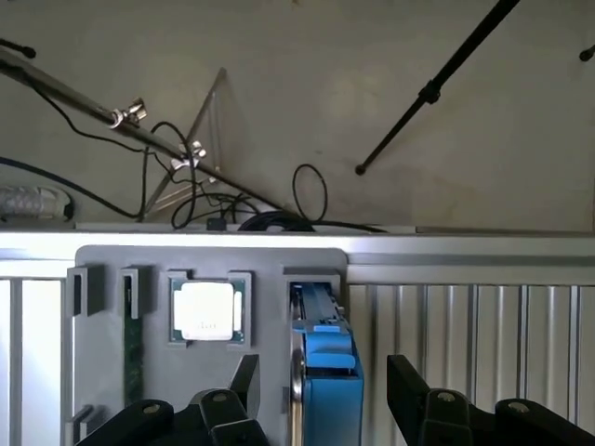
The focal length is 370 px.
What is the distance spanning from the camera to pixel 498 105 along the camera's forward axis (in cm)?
113.0

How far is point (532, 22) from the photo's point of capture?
1.130 meters

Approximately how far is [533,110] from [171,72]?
1132 millimetres

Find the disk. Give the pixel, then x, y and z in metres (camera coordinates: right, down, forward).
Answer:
(325, 372), at (0.010, 0.051, 0.128)

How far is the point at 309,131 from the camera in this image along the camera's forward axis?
112.8cm

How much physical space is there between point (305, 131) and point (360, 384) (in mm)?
1061

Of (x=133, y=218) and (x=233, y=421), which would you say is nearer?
(x=233, y=421)

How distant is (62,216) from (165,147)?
2.109ft

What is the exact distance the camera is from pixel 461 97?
44.50 inches

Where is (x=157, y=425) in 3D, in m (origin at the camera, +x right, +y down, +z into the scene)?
(-0.034, 0.048, 0.088)

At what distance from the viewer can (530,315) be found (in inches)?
11.25

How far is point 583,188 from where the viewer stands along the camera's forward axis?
3.702 ft

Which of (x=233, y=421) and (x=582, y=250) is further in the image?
(x=582, y=250)

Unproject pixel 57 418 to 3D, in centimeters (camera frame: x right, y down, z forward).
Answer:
(-19.0, 15.2, 28.7)

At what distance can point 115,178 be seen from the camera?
3.688 feet

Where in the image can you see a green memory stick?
(135,358)

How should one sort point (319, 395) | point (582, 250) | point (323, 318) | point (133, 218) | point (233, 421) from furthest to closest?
point (133, 218)
point (582, 250)
point (323, 318)
point (319, 395)
point (233, 421)

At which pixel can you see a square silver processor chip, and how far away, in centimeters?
[204, 311], 26.3 centimeters

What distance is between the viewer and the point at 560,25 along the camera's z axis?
1.129 m

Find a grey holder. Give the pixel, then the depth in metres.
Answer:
(99, 280), 0.270 metres

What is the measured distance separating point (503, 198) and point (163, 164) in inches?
41.72
